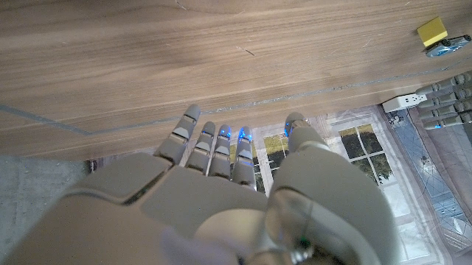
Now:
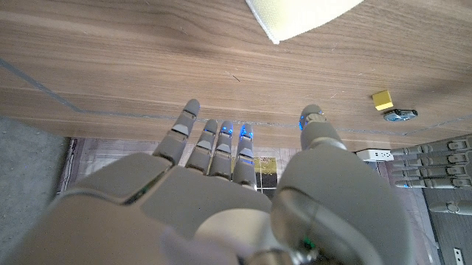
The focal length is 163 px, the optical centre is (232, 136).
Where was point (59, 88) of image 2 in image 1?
[60, 116]
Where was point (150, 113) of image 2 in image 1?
[160, 118]
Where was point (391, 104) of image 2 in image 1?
[445, 34]
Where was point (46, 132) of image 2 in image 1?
[64, 161]
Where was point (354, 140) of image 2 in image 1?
[383, 90]
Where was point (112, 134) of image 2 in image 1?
[127, 147]
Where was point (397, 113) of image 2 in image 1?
[446, 44]
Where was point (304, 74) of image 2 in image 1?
[334, 24]
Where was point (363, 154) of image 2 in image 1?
[391, 104]
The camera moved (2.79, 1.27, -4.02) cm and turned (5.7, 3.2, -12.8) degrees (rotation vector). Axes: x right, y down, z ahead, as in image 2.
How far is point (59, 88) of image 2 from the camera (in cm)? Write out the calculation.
Same point in image 1: (60, 116)
Lens distortion: small
Corrected for the turn = (60, 116) rotated by (-5.7, -3.2, 12.8) degrees = (51, 91)
Shift in x = 51 - 59 = -8 px, too small to triangulate
Depth ≈ 32.7 cm
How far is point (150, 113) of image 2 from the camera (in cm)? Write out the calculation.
Same point in image 1: (160, 118)
Lens distortion: small
Corrected for the turn = (160, 118) rotated by (-5.7, -3.2, 12.8) degrees = (154, 117)
Shift in x = 154 - 150 = 4 px, too small to triangulate
Depth ≈ 43.6 cm
